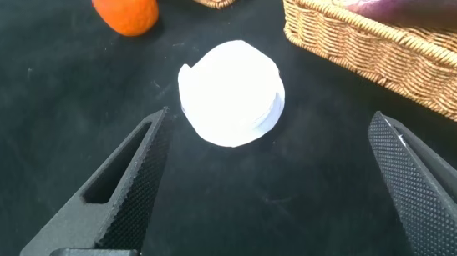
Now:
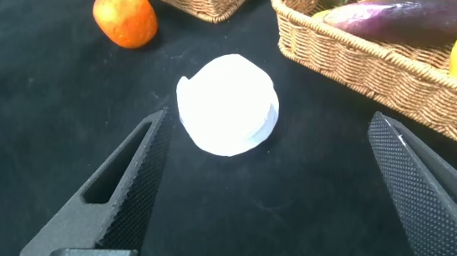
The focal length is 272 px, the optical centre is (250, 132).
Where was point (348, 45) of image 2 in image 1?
[359, 28]
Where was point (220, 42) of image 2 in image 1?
[224, 29]
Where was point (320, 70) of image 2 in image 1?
[328, 56]
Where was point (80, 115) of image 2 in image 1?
[81, 105]
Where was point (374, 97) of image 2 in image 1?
[386, 85]
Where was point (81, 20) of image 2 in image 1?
[80, 7]
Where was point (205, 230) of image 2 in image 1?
[208, 223]
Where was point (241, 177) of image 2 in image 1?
[246, 168]
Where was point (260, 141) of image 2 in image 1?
[265, 131]
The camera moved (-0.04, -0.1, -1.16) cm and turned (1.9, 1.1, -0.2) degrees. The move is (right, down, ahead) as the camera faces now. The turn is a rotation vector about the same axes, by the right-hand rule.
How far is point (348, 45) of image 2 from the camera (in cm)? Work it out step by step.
In image 1: (359, 28)
Lens distortion: small
With the camera's turn undone = (359, 28) rotated by (-1.9, -1.1, 0.2) degrees = (352, 39)
Parallax in y = 39 - 45 = -6 px, too small to triangulate
Depth ~ 23.6 cm
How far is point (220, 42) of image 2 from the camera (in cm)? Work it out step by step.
In image 1: (224, 29)
Lens distortion: small
With the camera's turn undone = (224, 29) rotated by (-1.9, -1.1, 0.2) degrees = (219, 39)
Parallax in y = 39 - 42 = -3 px, too small to triangulate
Depth ~ 35.4 cm
